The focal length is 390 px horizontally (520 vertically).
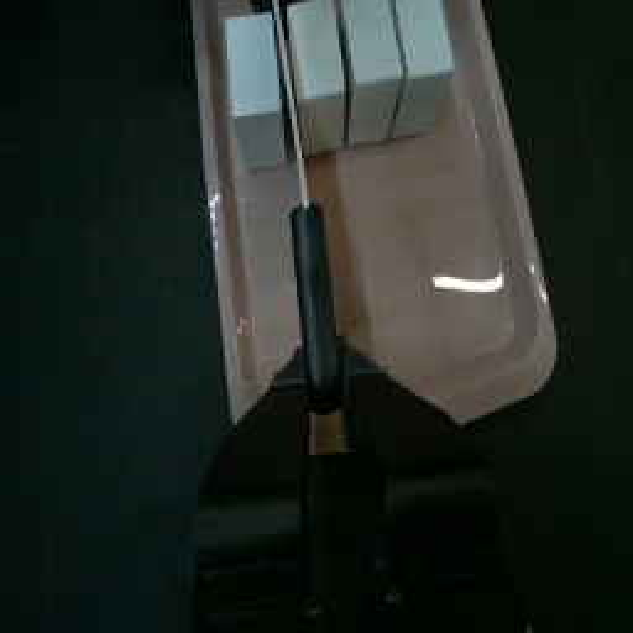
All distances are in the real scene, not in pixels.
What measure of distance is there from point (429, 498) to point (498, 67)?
195 millimetres

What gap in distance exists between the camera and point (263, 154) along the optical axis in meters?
0.18

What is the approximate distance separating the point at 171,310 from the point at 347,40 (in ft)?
0.39

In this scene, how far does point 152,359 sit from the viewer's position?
18.2 cm

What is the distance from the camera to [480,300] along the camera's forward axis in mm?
185

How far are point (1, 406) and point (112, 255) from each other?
0.07 metres

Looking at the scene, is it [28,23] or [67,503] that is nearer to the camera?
[67,503]

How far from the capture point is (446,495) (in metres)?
0.07

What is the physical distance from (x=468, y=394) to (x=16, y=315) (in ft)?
0.70

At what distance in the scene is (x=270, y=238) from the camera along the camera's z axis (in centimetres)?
18.8

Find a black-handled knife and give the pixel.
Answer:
(307, 260)

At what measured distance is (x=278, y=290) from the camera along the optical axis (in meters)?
0.18

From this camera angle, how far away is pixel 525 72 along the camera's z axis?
0.20 metres

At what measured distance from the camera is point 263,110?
0.15 metres

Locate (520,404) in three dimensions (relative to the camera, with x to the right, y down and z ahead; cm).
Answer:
(9.4, 3.0, 17.9)

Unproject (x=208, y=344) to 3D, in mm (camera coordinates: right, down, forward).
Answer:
(-51, 9, 183)
